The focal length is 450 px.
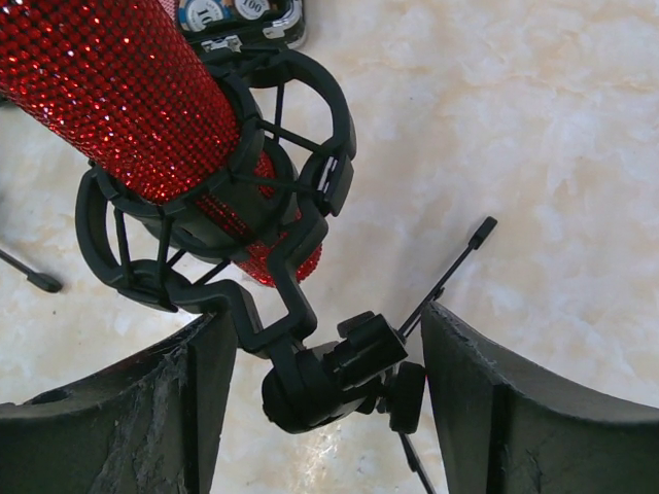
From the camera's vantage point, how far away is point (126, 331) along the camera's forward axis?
333 mm

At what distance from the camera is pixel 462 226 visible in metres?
0.294

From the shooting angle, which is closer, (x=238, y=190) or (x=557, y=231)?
(x=238, y=190)

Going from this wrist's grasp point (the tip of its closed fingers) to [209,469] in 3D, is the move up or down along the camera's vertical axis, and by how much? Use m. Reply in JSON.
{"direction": "down", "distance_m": 0.037}

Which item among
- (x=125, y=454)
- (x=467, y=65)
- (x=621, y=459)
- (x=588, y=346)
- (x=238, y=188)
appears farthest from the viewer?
(x=467, y=65)

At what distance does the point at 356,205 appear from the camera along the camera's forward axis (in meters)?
0.314

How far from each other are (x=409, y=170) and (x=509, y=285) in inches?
4.03

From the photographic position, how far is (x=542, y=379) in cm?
8.4

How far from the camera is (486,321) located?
27.7cm

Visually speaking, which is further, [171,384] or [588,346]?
[588,346]

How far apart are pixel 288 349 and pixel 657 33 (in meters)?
0.340

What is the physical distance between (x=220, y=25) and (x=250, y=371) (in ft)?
0.818

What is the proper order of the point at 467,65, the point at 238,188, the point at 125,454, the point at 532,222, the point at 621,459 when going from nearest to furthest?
the point at 621,459, the point at 125,454, the point at 238,188, the point at 532,222, the point at 467,65

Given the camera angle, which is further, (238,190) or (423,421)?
(423,421)

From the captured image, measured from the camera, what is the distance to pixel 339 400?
10.9 cm

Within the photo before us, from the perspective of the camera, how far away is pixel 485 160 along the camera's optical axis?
0.984 ft

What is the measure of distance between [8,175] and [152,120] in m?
0.360

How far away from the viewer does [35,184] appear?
38.2cm

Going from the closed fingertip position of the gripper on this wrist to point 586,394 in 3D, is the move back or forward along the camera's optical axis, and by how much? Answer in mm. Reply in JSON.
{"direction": "back", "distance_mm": 74}

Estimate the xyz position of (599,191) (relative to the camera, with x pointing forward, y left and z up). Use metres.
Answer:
(0.279, -0.173, 0.035)

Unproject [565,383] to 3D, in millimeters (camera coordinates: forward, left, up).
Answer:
(80, -44, -25)

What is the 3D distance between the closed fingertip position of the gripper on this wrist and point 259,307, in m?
0.173

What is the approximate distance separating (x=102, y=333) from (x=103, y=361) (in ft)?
0.068

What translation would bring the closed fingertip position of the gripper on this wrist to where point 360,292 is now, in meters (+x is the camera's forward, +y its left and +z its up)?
(0.151, -0.021, -0.009)

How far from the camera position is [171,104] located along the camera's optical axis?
120 mm

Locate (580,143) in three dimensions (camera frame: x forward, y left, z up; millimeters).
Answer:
(288, -166, 68)

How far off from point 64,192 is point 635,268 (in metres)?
0.426
